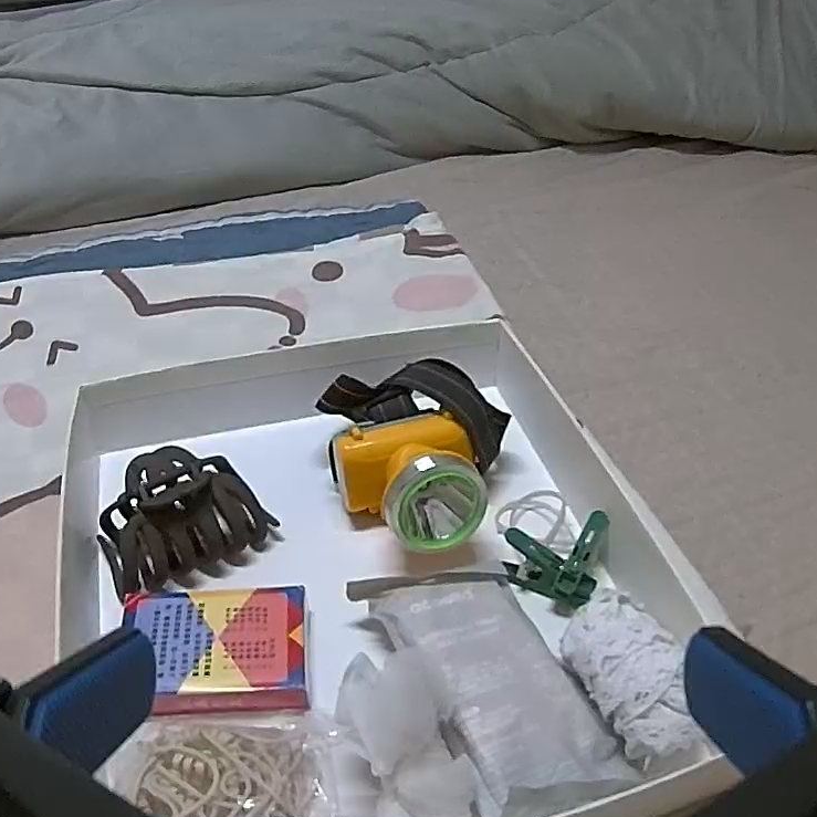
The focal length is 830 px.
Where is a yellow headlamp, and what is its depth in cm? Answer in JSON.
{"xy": [410, 478], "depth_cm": 37.4}
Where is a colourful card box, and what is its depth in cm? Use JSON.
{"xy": [233, 643], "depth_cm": 34.8}
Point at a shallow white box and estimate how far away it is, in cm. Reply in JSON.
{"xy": [75, 505], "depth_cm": 39.6}
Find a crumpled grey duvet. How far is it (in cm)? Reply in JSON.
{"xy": [244, 52], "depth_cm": 76.4}
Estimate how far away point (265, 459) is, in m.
0.471
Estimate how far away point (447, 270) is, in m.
0.613
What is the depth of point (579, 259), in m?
0.702
